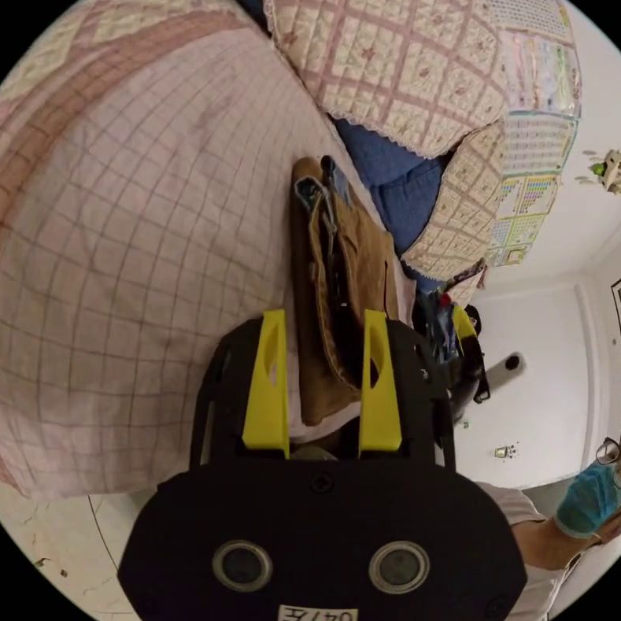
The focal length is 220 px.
Given the spot at column 187, row 204 and the spot at column 502, row 422, the farther one from the lens is the spot at column 502, row 422.
Given the spot at column 446, row 146 and the spot at column 276, row 177, the farther one from the lens is the spot at column 446, row 146.
Given the spot at column 282, row 289 and the spot at column 219, row 297, the farther one from the lens is the spot at column 282, row 289.
As far as I can tell, the spot at column 253, row 264 is 27.8cm from the camera.
Going straight from the spot at column 502, row 422 to the spot at column 253, row 264 covers 466.8cm.
The straight-line distance between the spot at column 219, row 297 and the spot at column 187, row 204 is 10.7cm.
The direct distance between the spot at column 282, row 289 and the spot at column 446, row 146 works out to 114.9cm.
